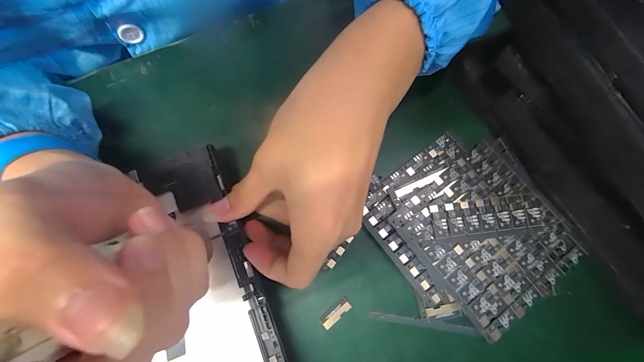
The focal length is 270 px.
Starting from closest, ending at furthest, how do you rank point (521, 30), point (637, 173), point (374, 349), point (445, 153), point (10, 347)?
point (10, 347), point (637, 173), point (521, 30), point (374, 349), point (445, 153)

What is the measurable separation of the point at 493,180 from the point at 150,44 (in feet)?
1.105

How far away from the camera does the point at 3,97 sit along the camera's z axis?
0.165 metres

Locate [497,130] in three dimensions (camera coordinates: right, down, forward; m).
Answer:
(0.145, -0.041, 0.225)

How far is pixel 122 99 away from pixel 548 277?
15.40 inches

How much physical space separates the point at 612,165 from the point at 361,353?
7.80 inches

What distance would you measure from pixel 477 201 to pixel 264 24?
0.820 ft

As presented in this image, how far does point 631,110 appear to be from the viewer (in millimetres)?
132

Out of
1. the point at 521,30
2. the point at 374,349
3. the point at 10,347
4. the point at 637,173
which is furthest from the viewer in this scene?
the point at 374,349

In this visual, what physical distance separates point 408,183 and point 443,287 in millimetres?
83

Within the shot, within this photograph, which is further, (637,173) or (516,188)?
(516,188)

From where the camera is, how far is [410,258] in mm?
211

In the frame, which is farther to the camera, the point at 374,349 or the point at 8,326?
the point at 374,349

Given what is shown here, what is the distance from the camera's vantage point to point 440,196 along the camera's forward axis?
218mm

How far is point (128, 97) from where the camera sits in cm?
25.0

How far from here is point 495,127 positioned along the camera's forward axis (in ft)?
0.739

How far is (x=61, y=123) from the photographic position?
0.620 feet

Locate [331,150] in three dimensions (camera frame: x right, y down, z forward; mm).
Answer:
(5, -16, 145)

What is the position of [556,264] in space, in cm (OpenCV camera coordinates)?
(18.3, 6.5, 21.2)

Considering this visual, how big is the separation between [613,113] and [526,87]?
0.169ft

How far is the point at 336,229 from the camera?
0.491ft

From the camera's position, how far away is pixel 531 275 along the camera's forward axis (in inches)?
8.24

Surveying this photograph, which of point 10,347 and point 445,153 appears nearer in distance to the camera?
point 10,347
